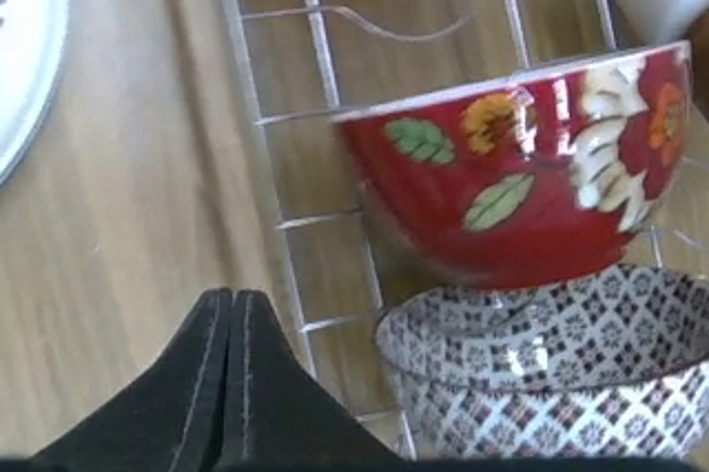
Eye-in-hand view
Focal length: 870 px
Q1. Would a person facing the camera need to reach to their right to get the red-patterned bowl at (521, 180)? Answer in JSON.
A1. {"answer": "no"}

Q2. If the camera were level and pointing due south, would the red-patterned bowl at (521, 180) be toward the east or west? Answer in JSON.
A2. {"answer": "west"}

